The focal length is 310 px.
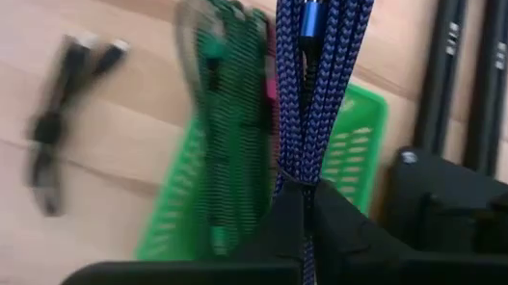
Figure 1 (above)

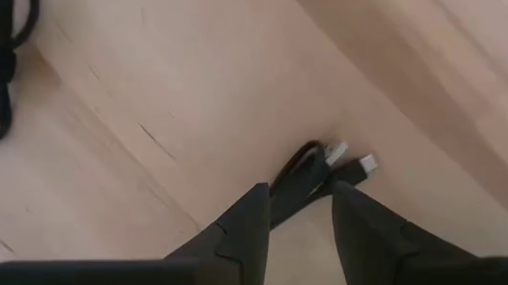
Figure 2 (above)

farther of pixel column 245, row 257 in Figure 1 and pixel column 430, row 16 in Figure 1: pixel column 430, row 16 in Figure 1
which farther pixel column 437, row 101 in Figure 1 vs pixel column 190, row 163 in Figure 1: pixel column 437, row 101 in Figure 1
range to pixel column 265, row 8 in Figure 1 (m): 0.263
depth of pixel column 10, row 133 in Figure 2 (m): 0.168
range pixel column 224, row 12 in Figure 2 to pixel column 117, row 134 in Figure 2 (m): 0.082
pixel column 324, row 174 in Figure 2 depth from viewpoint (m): 0.147
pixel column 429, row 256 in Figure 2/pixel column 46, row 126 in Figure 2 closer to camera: pixel column 429, row 256 in Figure 2
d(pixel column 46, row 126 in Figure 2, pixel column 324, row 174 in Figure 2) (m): 0.142
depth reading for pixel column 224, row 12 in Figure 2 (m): 0.151
